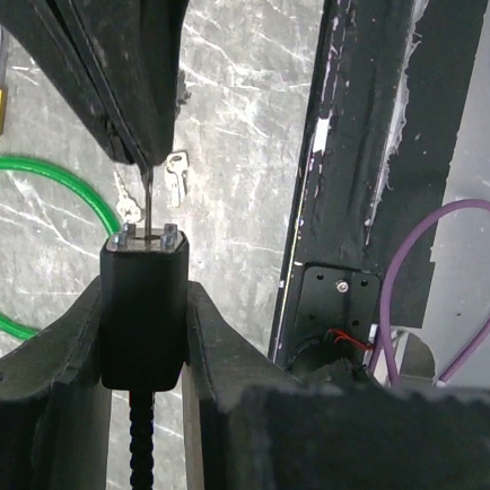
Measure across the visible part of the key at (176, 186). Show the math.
Actual size ≈ 5.2 cm
Endpoints: (176, 151), (176, 207)
Size in the image = 207 - 151 = 56 px
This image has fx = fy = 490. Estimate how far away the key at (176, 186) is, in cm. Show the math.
Distance = focal length * actual size / size in the image = 490 * 5.2 / 56 = 45.5 cm
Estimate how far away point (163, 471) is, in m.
0.540
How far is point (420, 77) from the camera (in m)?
0.406
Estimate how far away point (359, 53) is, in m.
0.412
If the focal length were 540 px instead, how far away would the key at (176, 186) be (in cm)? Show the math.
Distance = focal length * actual size / size in the image = 540 * 5.2 / 56 = 50.1 cm
